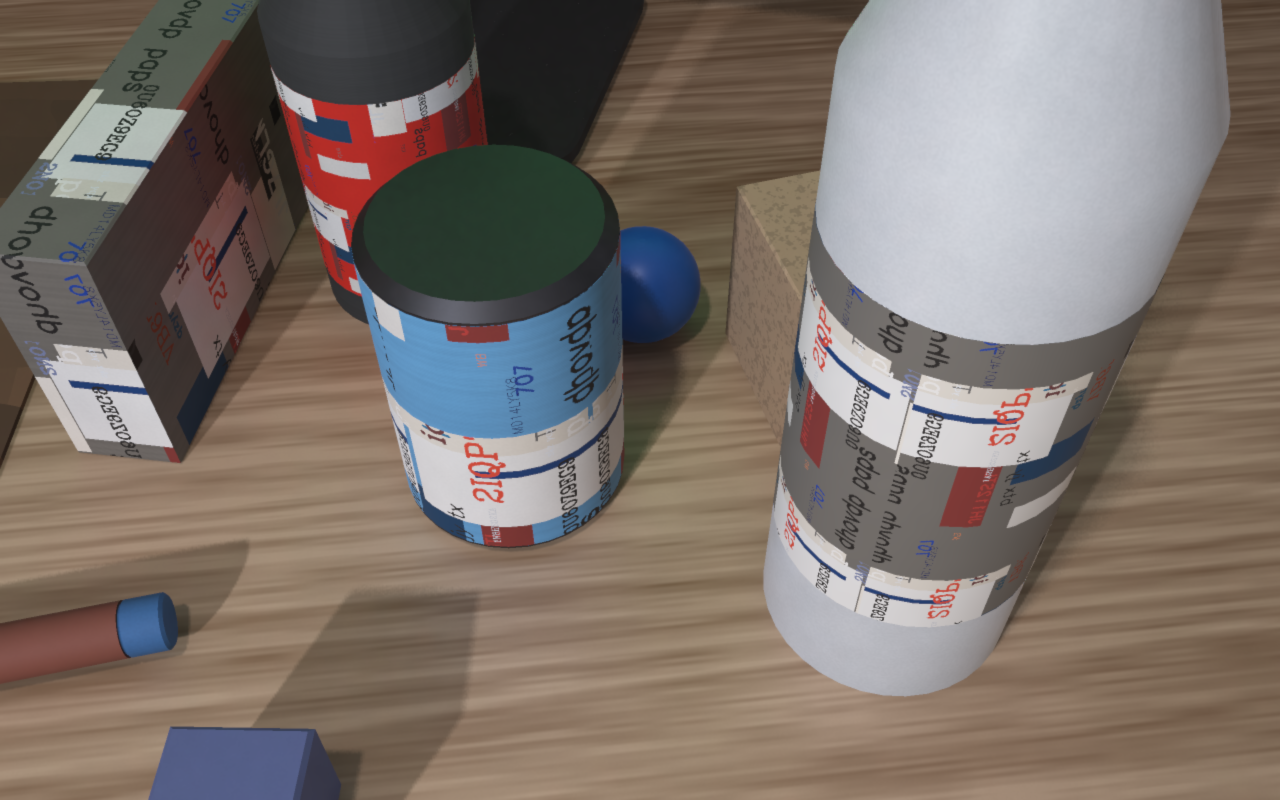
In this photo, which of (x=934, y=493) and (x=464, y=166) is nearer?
(x=934, y=493)

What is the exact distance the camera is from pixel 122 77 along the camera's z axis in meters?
0.397

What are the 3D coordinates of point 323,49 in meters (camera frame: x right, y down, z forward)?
(-0.097, -0.107, 0.358)

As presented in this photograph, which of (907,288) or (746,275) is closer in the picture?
(907,288)

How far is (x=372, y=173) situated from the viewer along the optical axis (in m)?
0.391

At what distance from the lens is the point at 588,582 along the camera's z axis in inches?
14.70

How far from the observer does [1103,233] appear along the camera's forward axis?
21.3 centimetres

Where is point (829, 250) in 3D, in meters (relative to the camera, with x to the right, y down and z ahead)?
(0.041, -0.032, 0.252)

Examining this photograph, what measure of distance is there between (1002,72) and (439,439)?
197 mm

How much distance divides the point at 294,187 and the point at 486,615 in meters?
0.212

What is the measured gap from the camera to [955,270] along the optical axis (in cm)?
22.4

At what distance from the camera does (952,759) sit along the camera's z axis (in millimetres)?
334

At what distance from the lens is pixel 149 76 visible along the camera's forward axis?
0.397m

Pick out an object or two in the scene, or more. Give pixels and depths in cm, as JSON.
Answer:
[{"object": "ball", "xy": [656, 284], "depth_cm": 41.2}]

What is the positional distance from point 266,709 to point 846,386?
0.653 ft

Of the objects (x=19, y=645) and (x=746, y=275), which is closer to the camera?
(x=19, y=645)

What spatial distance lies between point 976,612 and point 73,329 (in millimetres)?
278

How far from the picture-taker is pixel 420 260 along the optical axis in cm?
31.0
